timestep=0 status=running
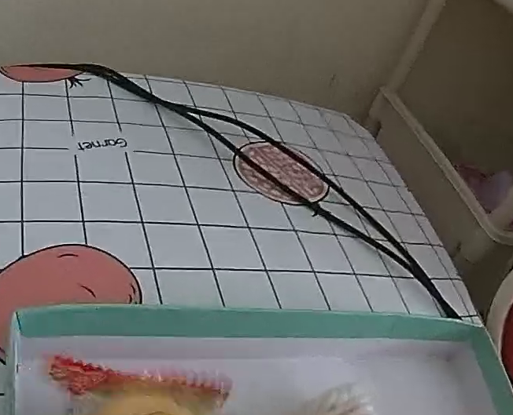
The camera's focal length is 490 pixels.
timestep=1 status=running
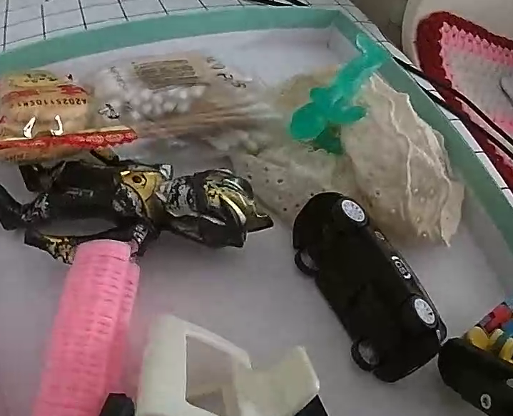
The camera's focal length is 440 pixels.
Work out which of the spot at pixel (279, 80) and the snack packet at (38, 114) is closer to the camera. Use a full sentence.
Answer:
Between the spot at pixel (279, 80) and the snack packet at (38, 114), the one that comes first in depth is the snack packet at (38, 114).
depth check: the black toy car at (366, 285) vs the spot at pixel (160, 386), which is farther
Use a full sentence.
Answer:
Between the black toy car at (366, 285) and the spot at pixel (160, 386), the object deeper in the scene is the black toy car at (366, 285).
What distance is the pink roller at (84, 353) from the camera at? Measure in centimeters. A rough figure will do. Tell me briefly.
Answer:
The pink roller at (84, 353) sits 12 centimeters from the camera.
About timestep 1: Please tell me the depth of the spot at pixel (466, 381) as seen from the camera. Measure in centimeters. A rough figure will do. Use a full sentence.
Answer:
The spot at pixel (466, 381) lies at roughly 13 centimeters from the camera.
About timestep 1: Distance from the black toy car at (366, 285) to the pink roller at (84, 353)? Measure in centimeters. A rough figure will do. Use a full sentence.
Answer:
The direct distance between the pink roller at (84, 353) and the black toy car at (366, 285) works out to 10 centimeters.
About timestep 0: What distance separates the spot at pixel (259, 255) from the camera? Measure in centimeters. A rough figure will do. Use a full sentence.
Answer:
The spot at pixel (259, 255) appears at a camera distance of 25 centimeters.
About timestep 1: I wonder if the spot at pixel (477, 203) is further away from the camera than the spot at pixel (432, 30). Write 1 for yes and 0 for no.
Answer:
0
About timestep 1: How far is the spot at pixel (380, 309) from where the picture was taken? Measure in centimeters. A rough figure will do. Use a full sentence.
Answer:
Along the camera's viewing axis, the spot at pixel (380, 309) is 14 centimeters out.
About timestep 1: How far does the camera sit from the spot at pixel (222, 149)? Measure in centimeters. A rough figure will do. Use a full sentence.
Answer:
Measured from the camera, the spot at pixel (222, 149) is 19 centimeters away.
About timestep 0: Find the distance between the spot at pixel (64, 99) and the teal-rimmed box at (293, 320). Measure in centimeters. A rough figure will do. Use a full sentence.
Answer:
distance from the spot at pixel (64, 99) to the teal-rimmed box at (293, 320) is roughly 20 centimeters
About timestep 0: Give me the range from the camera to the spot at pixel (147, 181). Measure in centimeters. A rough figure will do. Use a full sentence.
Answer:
The range from the camera to the spot at pixel (147, 181) is 26 centimeters.
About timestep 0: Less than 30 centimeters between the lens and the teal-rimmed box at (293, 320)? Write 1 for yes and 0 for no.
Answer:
1
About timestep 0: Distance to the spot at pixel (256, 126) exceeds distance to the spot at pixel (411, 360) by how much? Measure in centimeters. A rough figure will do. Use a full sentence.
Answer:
Seen from the camera, the spot at pixel (256, 126) lies further off than the spot at pixel (411, 360) by about 12 centimeters.
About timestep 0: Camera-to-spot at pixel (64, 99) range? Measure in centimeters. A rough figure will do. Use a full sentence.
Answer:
Along the camera's viewing axis, the spot at pixel (64, 99) is 29 centimeters out.
